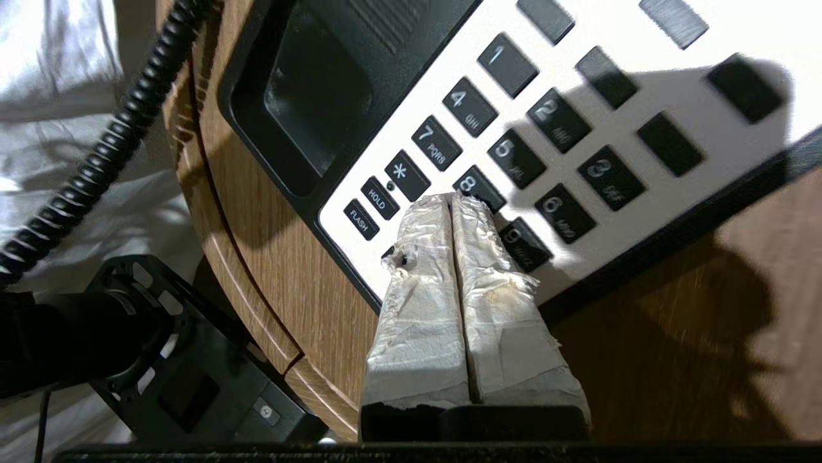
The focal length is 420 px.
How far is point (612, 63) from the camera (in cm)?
9.8
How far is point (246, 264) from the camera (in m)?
0.233
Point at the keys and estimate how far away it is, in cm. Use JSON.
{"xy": [514, 154], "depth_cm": 11.6}
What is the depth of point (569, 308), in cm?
12.1
